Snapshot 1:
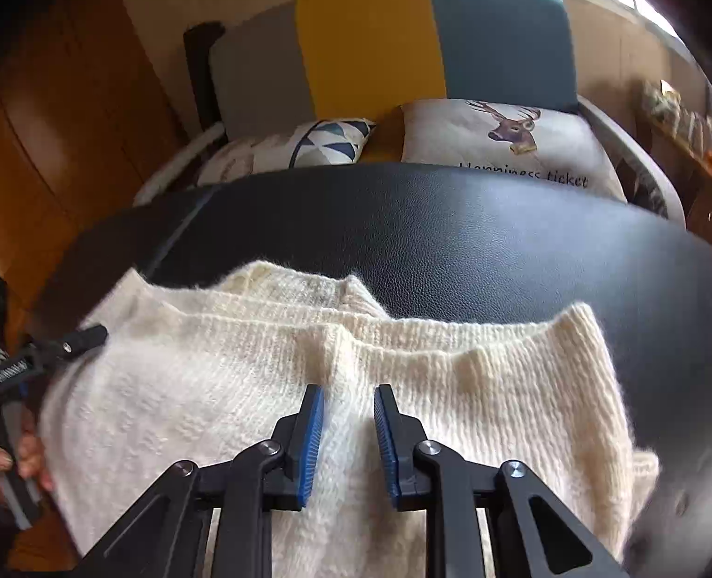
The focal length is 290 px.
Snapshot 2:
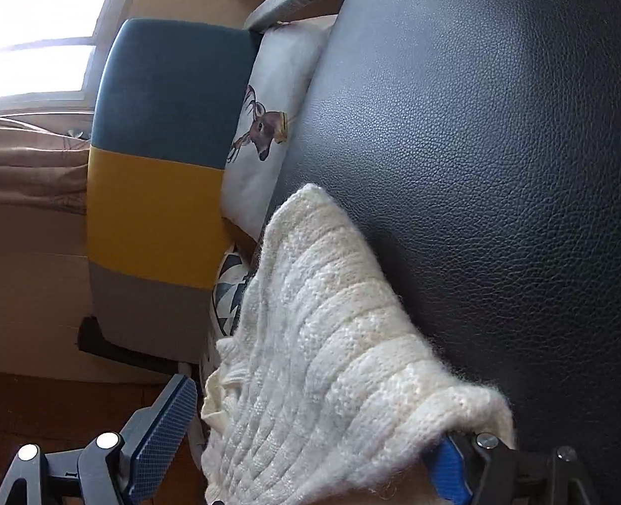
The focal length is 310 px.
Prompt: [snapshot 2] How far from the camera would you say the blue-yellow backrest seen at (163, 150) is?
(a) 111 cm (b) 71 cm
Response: b

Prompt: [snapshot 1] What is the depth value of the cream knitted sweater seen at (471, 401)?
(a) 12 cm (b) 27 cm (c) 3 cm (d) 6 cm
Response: a

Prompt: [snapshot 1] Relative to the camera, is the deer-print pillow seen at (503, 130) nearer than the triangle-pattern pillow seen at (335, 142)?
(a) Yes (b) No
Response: a

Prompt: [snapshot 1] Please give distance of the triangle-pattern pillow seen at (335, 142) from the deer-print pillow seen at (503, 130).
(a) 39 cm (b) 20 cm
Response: a

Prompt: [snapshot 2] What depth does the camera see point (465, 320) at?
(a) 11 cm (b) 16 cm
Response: a

